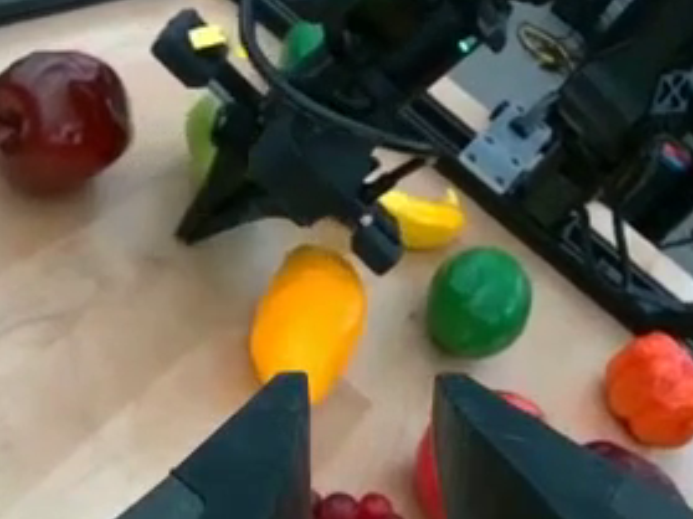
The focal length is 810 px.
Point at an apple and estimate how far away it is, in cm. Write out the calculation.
Position in the image: (53, 130)
Opposite edges: (12, 64), (95, 172)
Apparent span = √((95 - 12)² + (172 - 64)²) = 136 px
True span ≈ 6.8 cm
Distance = focal length · true span / apparent span = 810 · 6.8 / 136 = 40.5 cm
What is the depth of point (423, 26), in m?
0.39
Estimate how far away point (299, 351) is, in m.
0.41
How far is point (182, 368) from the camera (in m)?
0.42
